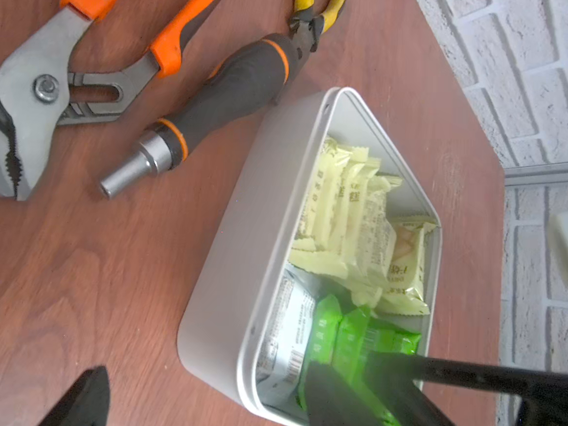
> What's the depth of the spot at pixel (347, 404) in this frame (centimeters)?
8.2 centimeters
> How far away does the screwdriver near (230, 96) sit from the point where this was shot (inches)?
7.0 inches
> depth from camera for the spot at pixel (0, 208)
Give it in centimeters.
11.6 centimeters
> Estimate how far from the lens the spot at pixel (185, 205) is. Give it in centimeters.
18.8 centimeters
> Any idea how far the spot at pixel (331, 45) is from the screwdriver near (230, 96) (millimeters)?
175 millimeters
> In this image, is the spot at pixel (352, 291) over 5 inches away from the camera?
yes
